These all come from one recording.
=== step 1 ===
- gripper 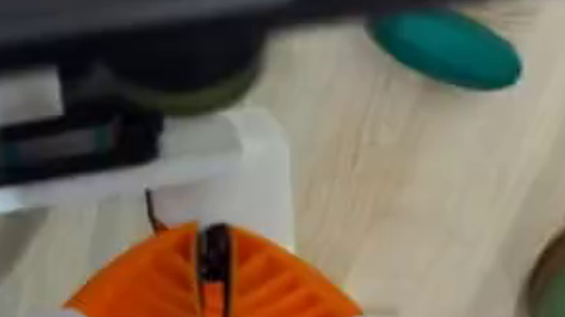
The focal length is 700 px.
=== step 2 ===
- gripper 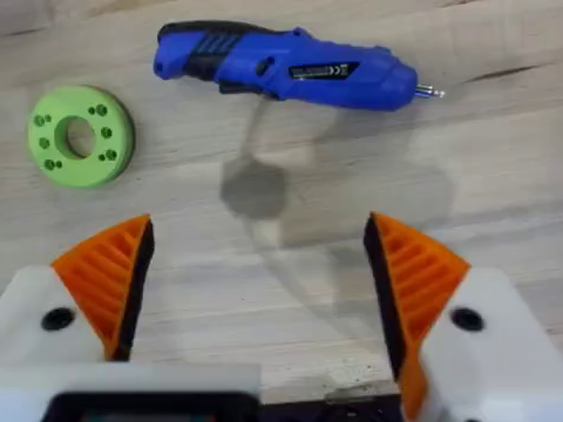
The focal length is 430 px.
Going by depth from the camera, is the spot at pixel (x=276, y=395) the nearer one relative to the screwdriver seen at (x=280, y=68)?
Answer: No.
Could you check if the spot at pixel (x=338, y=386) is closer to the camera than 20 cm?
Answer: No.
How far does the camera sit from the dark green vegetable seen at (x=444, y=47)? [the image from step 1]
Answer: Roughly 36.7 cm from the viewpoint.
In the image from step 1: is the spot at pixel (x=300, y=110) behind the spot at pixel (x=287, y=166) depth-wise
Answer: Yes.
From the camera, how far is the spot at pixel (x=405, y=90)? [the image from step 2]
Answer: 32.1 cm.
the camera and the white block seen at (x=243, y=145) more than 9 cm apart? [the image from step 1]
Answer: Yes.
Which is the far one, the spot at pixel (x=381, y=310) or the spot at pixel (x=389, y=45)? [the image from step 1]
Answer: The spot at pixel (x=381, y=310), I'd say.
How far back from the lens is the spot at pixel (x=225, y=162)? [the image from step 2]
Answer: That's 37.7 cm.
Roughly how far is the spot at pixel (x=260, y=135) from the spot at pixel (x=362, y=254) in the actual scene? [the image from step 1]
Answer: That's roughly 24.1 cm.
